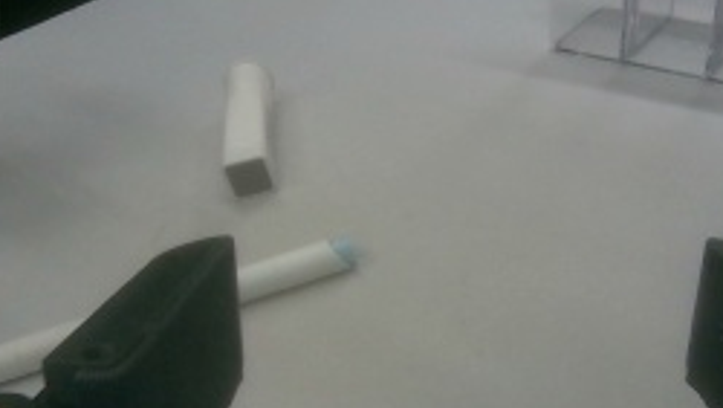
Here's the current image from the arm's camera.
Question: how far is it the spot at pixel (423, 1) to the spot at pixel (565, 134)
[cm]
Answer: Looks like 19.0 cm.

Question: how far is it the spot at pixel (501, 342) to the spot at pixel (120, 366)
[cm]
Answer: Looks like 14.8 cm.

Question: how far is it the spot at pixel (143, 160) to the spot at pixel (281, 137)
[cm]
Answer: Looks like 7.2 cm.

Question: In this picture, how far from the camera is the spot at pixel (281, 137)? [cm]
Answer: Estimated at 32.0 cm.

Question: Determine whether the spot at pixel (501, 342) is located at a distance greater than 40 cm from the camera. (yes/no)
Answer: no

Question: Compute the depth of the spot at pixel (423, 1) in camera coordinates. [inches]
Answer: It's roughly 16.7 in from the lens.

